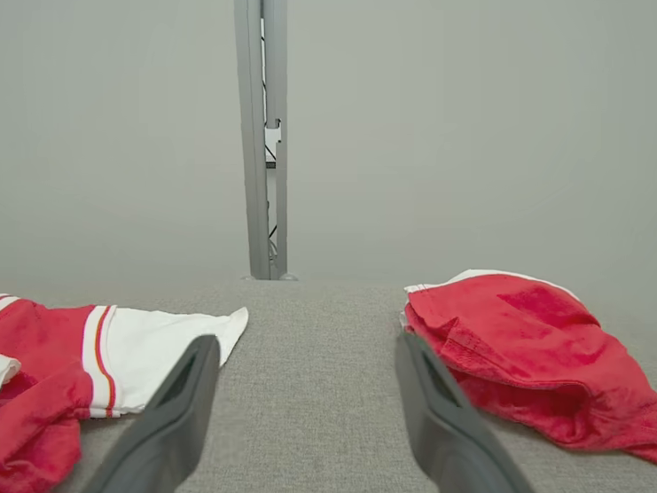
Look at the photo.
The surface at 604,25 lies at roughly 0.671 m from the camera.
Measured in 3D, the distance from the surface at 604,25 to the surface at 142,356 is 0.749 m.
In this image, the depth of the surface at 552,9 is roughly 0.666 m.
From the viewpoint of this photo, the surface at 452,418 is 0.079 m away.
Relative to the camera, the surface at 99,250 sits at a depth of 0.753 m.
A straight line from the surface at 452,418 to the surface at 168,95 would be 0.712 m long.
